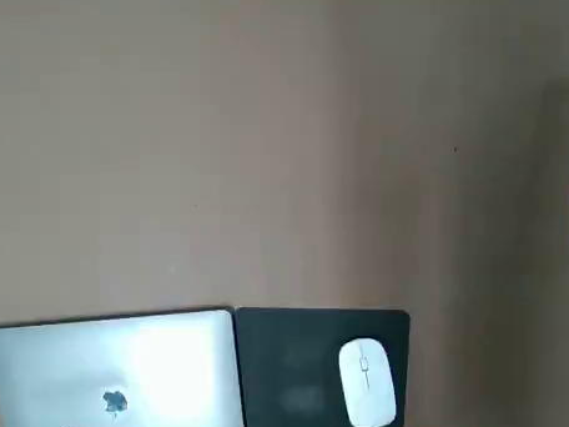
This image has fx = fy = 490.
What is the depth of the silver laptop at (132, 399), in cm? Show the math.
Real span ≈ 30.5 cm
Edges: (0, 411), (238, 391)
Span in pixels = √((238 - 0)² + (411 - 391)²) = 239 px
Distance from the camera = focal length × real span / span in pixels = 490 × 30.5 / 239 = 62.5 cm
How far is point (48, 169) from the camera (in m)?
0.563
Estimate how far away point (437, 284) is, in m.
0.566
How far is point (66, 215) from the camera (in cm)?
57.1
